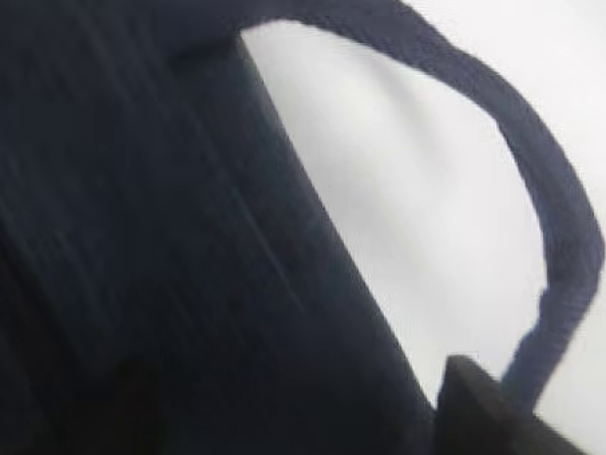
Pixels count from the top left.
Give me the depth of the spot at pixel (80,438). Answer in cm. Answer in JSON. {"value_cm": 8.7}
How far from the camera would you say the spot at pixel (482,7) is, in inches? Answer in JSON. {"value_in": 12.4}
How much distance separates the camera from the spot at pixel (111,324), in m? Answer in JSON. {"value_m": 0.115}
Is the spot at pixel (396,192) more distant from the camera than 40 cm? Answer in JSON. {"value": false}
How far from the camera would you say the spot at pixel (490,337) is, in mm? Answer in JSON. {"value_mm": 321}
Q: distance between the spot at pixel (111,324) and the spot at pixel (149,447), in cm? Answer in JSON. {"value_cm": 2.2}
